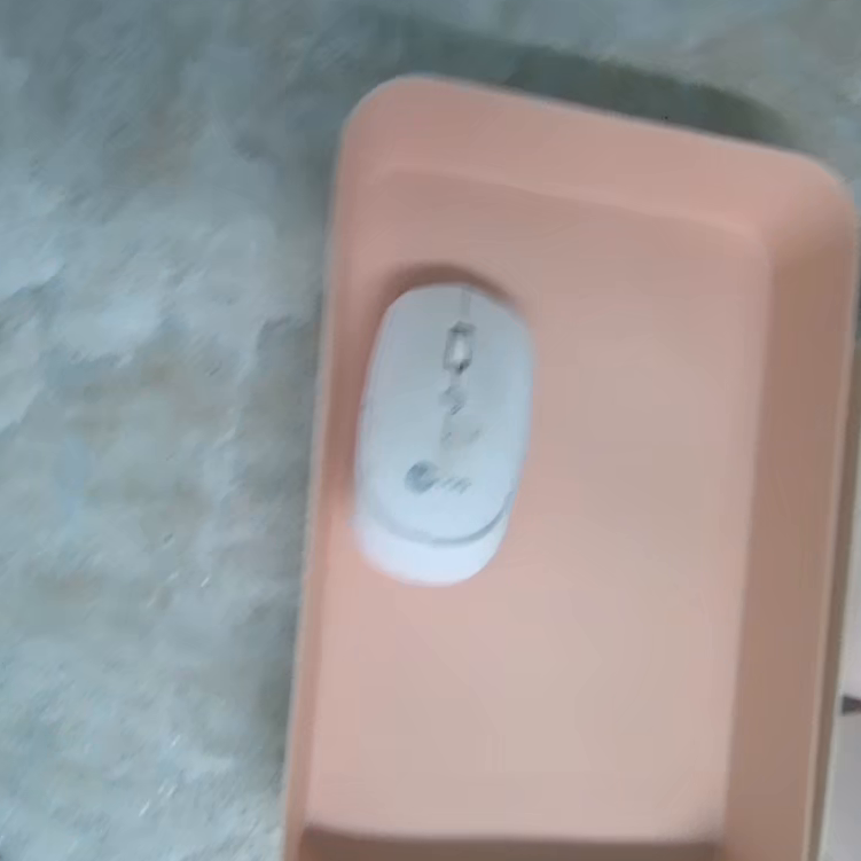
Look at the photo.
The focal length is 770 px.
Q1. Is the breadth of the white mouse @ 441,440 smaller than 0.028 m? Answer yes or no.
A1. No

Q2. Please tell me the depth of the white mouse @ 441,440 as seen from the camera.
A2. 25.7 cm

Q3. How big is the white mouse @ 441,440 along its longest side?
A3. 10.0 cm

